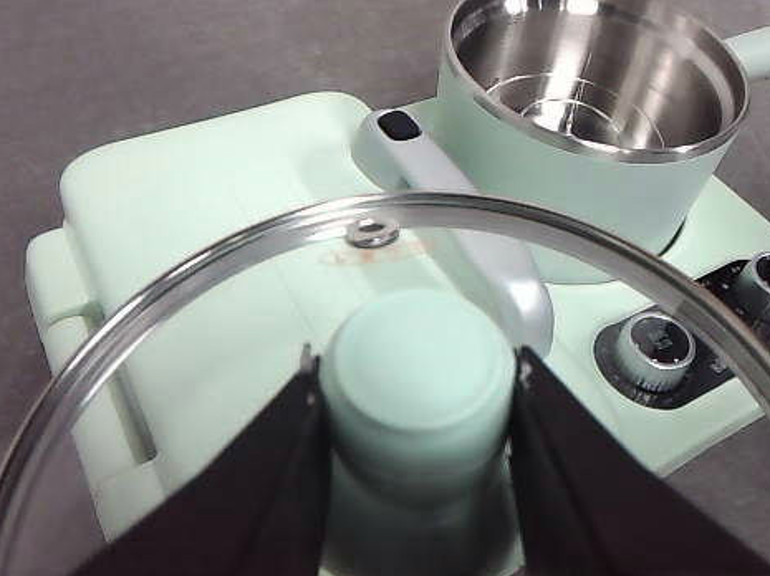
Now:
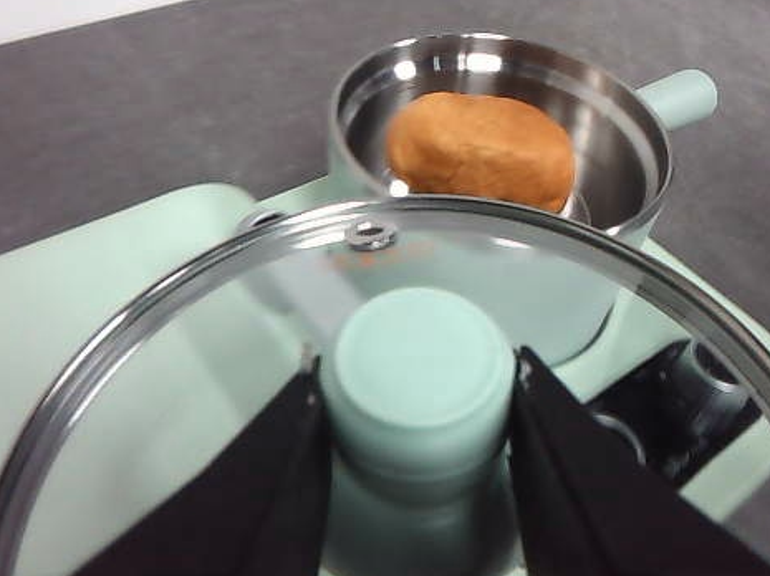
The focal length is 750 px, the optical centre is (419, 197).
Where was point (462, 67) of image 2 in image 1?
[562, 7]
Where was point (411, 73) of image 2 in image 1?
[518, 7]
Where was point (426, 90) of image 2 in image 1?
[528, 25]
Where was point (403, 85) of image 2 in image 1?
[511, 17]
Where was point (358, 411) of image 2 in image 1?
moved
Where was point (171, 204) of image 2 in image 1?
[300, 105]
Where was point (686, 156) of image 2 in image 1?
[759, 118]
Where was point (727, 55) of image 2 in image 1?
out of view
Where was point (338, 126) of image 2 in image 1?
[452, 45]
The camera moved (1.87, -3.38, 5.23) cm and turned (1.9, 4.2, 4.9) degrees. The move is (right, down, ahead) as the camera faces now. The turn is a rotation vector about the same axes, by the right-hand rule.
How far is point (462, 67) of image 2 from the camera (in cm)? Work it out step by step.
In image 1: (562, 7)
Lens distortion: small
Corrected for the turn = (562, 7) rotated by (-1.9, -4.2, -4.9) degrees = (490, 26)
Disparity in y = 26 - 67 = -41 px
Pixels from centre = 26 - 197 = -171 px
Depth = (focal length · move down - pixels from centre · move ahead) / disparity = (750 · (-3.38) - (-171) · 5.23) / (-41) = (-2535 - (-894.33)) / (-41) = -1640.67 / (-41) = 40.0 cm
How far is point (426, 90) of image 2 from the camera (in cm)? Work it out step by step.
In image 1: (528, 25)
Lens distortion: small
Corrected for the turn = (528, 25) rotated by (-1.9, -4.2, -4.9) degrees = (458, 46)
Disparity in y = 46 - 90 = -44 px
Pixels from centre = 46 - 197 = -151 px
Depth = (focal length · move down - pixels from centre · move ahead) / disparity = (750 · (-3.38) - (-151) · 5.23) / (-44) = (-2535 - (-789.73)) / (-44) = -1745.27 / (-44) = 39.7 cm
